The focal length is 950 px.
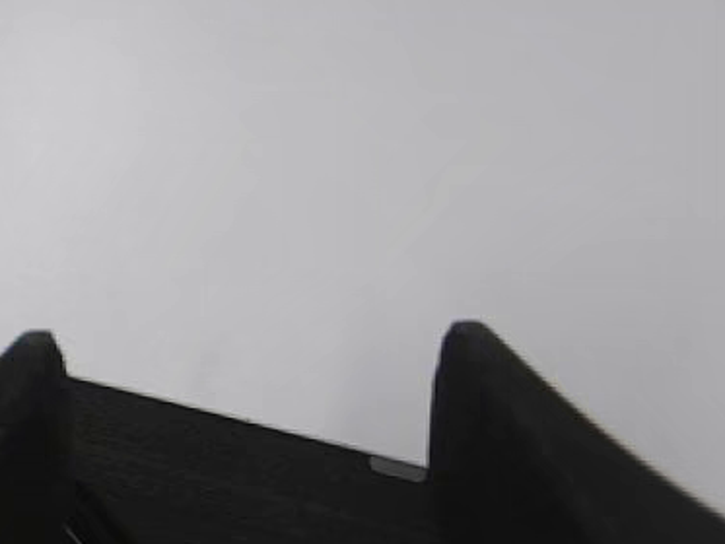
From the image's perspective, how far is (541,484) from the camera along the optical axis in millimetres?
89

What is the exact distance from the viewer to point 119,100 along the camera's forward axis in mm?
309

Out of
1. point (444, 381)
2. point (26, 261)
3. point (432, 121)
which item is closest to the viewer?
point (444, 381)

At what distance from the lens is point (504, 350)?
114 mm

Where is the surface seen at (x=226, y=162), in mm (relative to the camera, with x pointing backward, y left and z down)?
(-310, 45, -36)

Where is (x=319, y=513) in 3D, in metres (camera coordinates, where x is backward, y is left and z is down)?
(-0.957, 0.043, 0.236)

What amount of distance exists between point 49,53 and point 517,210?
6.49 inches

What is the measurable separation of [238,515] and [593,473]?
0.90m

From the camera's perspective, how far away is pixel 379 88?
322 millimetres

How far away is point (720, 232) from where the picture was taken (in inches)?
12.90

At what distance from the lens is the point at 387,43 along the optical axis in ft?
1.07

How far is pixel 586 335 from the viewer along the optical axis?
315 millimetres

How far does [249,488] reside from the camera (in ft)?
3.13

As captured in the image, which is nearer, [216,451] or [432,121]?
[432,121]

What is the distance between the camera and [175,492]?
940mm

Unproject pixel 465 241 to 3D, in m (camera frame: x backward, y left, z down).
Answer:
(-0.316, -0.033, -0.010)

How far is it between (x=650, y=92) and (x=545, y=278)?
7.6 centimetres

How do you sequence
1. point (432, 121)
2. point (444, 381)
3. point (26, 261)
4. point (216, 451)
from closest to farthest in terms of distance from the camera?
point (444, 381)
point (26, 261)
point (432, 121)
point (216, 451)

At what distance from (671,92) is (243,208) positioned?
151mm

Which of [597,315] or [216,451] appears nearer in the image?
[597,315]

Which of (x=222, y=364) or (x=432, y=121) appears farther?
(x=432, y=121)

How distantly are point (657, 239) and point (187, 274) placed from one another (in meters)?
0.15

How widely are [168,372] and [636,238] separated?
0.518 ft
